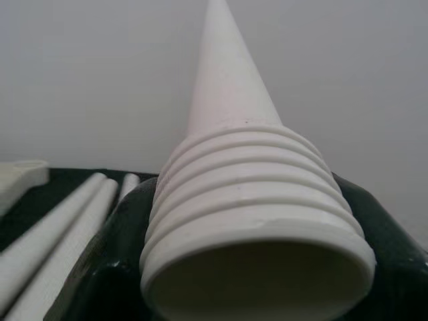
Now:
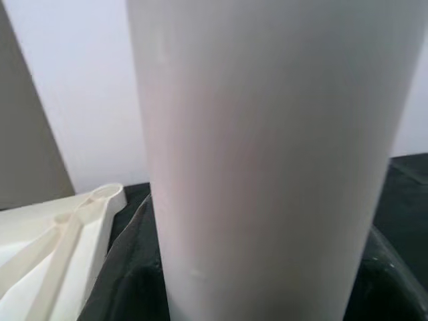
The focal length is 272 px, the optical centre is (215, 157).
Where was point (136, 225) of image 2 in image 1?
on the gripper
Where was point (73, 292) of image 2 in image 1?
out of view
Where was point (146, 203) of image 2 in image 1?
on the gripper
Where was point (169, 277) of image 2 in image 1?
out of view
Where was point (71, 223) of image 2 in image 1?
out of view
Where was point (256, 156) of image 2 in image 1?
out of view
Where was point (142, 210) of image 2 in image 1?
on the gripper
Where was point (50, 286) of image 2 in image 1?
out of view
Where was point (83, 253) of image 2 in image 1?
out of view
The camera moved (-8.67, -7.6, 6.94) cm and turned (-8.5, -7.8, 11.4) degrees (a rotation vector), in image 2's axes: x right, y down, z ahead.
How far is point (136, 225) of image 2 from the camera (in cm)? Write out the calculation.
Match in image 1: it moves with the camera, so can't triangulate
Depth ≈ 6.9 cm
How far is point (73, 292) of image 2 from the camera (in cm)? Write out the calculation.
Match in image 1: out of view, so can't triangulate
Depth ≈ 28.5 cm
